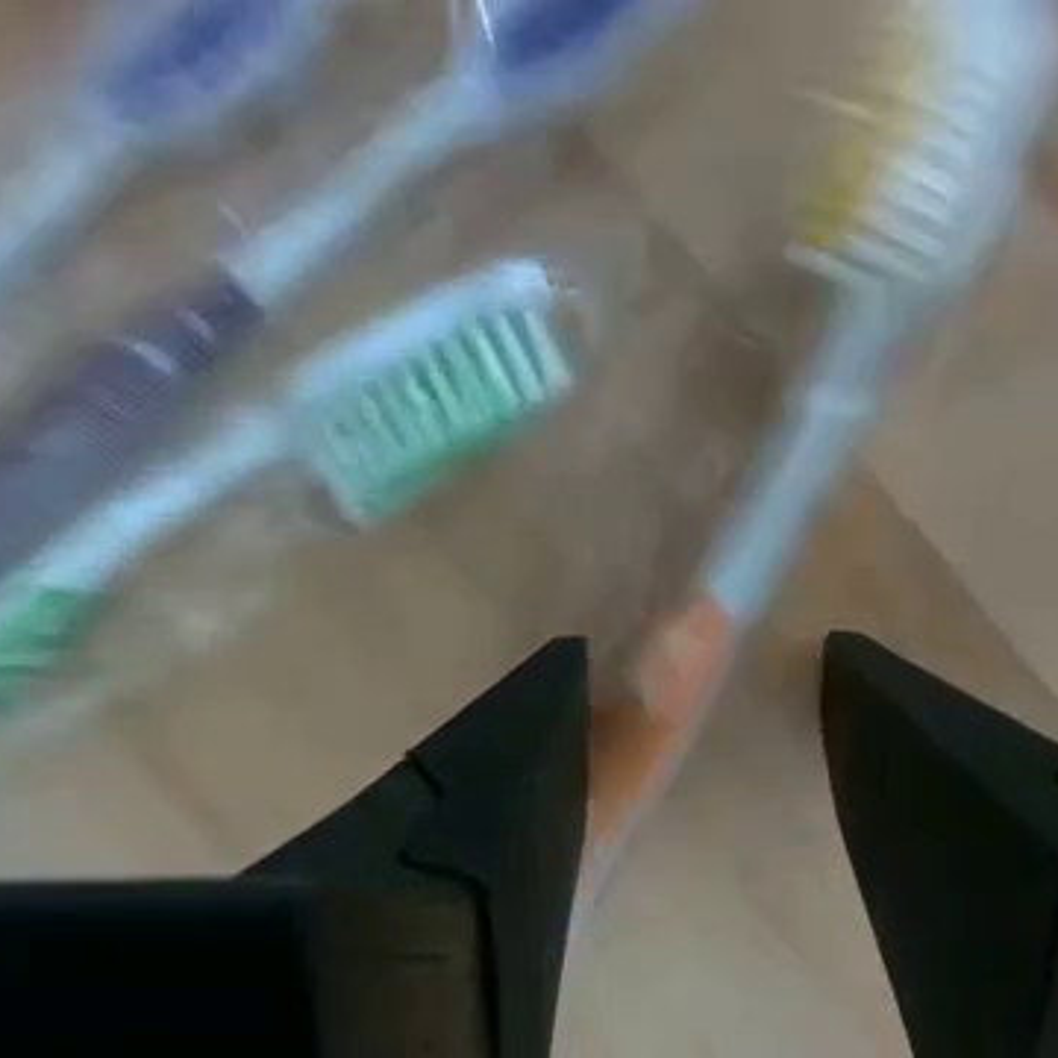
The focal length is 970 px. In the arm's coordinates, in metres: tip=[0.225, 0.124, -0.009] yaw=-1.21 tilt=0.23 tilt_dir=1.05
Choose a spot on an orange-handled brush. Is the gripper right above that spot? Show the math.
Orange-handled brush: pixel (803, 504)
Going straight down, the gripper lands at: (730, 689)
Offset right in the image: about 0.007 m
Offset up in the image: about 0.022 m
Image right, in the arm's axes = (cos(yaw), sin(yaw)) = (cos(-1.21), sin(-1.21)) = (0.353, -0.936)
Image up, in the arm's axes = (-sin(yaw), cos(yaw)) = (0.936, 0.353)
Move = offset right * image right + offset up * image up = 0.007 * (0.353, -0.936) + 0.022 * (0.936, 0.353) = (0.023, 0.001) m
New position = tip + move = (0.225, 0.124) + (0.023, 0.001) = (0.248, 0.125) m
Distance to move = sqrt(0.023^2 + 0.001^2) = 0.023 m
Lined up (within 0.02 m)? 0.023 >= 0.02, so no
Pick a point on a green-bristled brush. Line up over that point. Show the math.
Green-bristled brush: pixel (336, 412)
Going straight down, the gripper lands at: (730, 689)
Offset right in the image: about -0.043 m
Offset up in the image: about 0.031 m
Image right, in the arm's axes = (cos(yaw), sin(yaw)) = (cos(-1.21), sin(-1.21)) = (0.353, -0.936)
Image up, in the arm's axes = (-sin(yaw), cos(yaw)) = (0.936, 0.353)
Move = offset right * image right + offset up * image up = -0.043 * (0.353, -0.936) + 0.031 * (0.936, 0.353) = (0.014, 0.051) m
New position = tip + move = (0.225, 0.124) + (0.014, 0.051) = (0.239, 0.175) m
Distance to move = sqrt(0.014^2 + 0.051^2) = 0.053 m
Lined up already (within 0.02 m)? 0.053 >= 0.02, so no
